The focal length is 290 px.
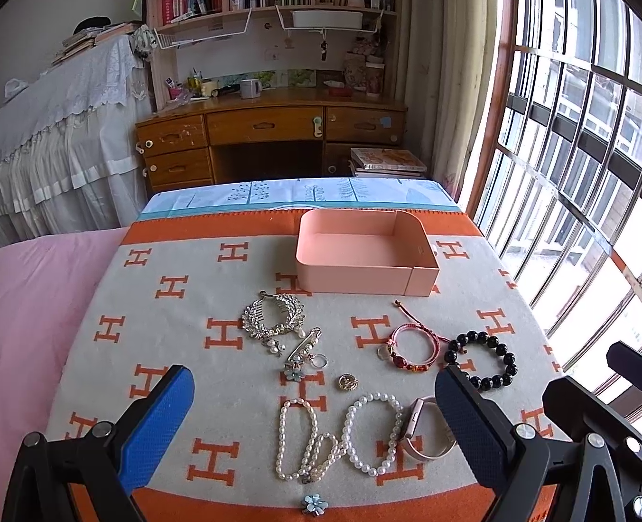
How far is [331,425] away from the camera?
242 millimetres

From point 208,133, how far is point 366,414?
1216 mm

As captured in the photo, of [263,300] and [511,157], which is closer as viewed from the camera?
[263,300]

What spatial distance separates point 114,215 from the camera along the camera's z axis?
1177mm

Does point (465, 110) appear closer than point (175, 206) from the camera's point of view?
No

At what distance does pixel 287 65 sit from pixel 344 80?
33.0cm

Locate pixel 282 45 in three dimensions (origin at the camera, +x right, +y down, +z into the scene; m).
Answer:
(-0.199, -1.194, 1.274)

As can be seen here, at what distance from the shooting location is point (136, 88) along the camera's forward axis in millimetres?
1038

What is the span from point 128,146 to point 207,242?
1110 mm

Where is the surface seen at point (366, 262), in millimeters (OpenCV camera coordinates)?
(64, 1, 412)

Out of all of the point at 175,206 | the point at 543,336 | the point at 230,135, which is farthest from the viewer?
the point at 230,135

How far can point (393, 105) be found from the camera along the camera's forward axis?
1083 mm

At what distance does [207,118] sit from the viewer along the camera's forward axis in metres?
1.053

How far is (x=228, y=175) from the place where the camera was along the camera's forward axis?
137.1 cm

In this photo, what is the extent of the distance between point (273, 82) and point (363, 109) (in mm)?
684

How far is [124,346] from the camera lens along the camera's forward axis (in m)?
0.293

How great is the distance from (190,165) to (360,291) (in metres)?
1.139

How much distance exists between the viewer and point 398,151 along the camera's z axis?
107.4cm

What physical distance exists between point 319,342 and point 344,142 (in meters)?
1.043

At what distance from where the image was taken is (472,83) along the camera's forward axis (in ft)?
1.989

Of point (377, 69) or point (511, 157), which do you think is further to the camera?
point (377, 69)

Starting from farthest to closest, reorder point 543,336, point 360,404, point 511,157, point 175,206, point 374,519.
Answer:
point 511,157
point 175,206
point 543,336
point 360,404
point 374,519

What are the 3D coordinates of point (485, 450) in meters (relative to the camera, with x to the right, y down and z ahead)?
(0.050, 0.055, 0.063)
